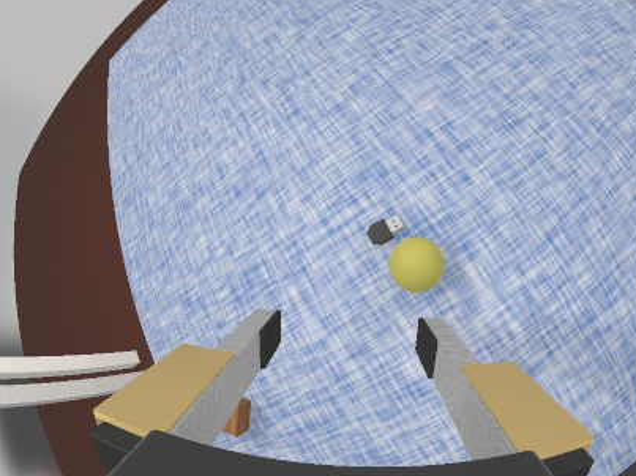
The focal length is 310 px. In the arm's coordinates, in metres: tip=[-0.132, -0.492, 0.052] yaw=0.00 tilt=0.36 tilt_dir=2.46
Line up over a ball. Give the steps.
Ball: pixel (417, 264)
Spot straight below the gripper: (390, 313)
Error right in the image ≈ 0.025 m
Error up in the image ≈ 0.039 m
Image right, in the arm's axes = (cos(yaw), sin(yaw)) = (cos(0.00), sin(0.00)) = (1.000, 0.000)
Image up, in the arm's axes = (-sin(yaw), cos(yaw)) = (0.000, 1.000)
Move = error right × image right + error up × image up = 0.025 × (1.000, 0.000) + 0.039 × (0.000, 1.000) = (0.025, 0.039) m
New position = tip + move = (-0.132, -0.492) + (0.025, 0.039) = (-0.107, -0.453) m
Length of the move = √(0.025² + 0.039²) = 0.046 m
Lined up to begin with (within 0.02 m)? 0.046 ≥ 0.02, so no
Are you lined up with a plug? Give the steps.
Plug: pixel (384, 230)
Spot straight below the gripper: (390, 313)
Error right in the image ≈ -0.007 m
Error up in the image ≈ 0.070 m
Image right, in the arm's axes = (cos(yaw), sin(yaw)) = (cos(0.00), sin(0.00)) = (1.000, 0.000)
Image up, in the arm's axes = (-sin(yaw), cos(yaw)) = (0.000, 1.000)
Move = error right × image right + error up × image up = -0.007 × (1.000, 0.000) + 0.070 × (0.000, 1.000) = (-0.007, 0.070) m
New position = tip + move = (-0.132, -0.492) + (-0.007, 0.070) = (-0.139, -0.422) m
Length of the move = √((-0.007)² + 0.070²) = 0.070 m
Lined up (within 0.02 m)? 0.070 ≥ 0.02, so no
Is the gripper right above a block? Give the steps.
Block: pixel (239, 420)
Spot straight below the gripper: (390, 313)
Error right in the image ≈ -0.136 m
Error up in the image ≈ -0.122 m
Image right, in the arm's axes = (cos(yaw), sin(yaw)) = (cos(0.00), sin(0.00)) = (1.000, 0.000)
Image up, in the arm's axes = (-sin(yaw), cos(yaw)) = (0.000, 1.000)
Move = error right × image right + error up × image up = -0.136 × (1.000, 0.000) + (-0.122) × (0.000, 1.000) = (-0.136, -0.122) m
New position = tip + move = (-0.132, -0.492) + (-0.136, -0.122) = (-0.268, -0.614) m
Length of the move = √((-0.136)² + (-0.122)²) = 0.183 m
Lined up (within 0.02 m)? 0.183 ≥ 0.02, so no
